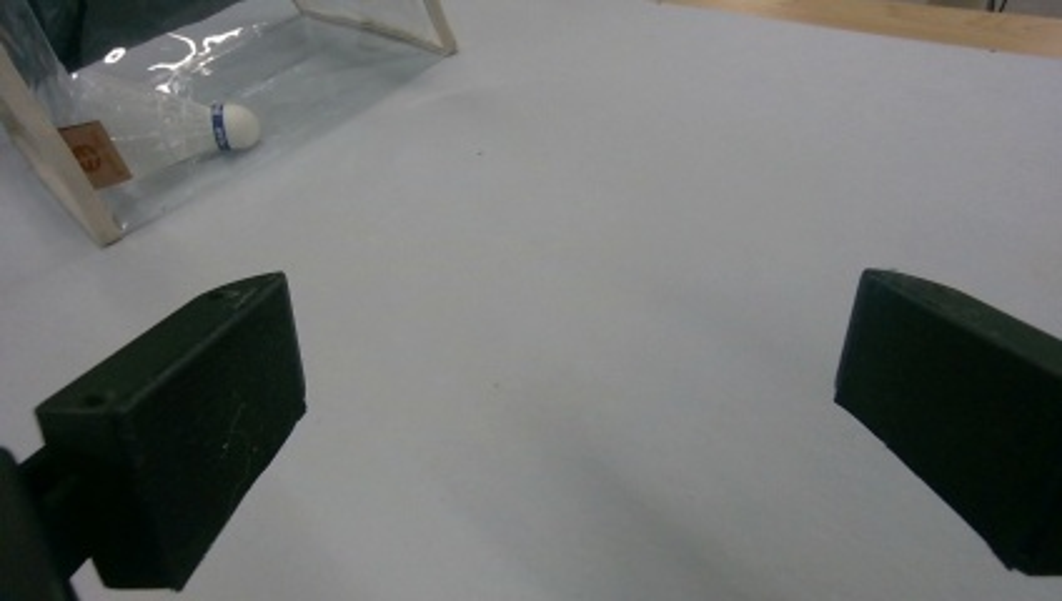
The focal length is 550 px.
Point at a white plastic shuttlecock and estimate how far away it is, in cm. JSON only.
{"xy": [166, 131], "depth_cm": 30.3}
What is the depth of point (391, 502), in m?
0.167
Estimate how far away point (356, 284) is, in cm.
23.7
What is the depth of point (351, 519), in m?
0.165
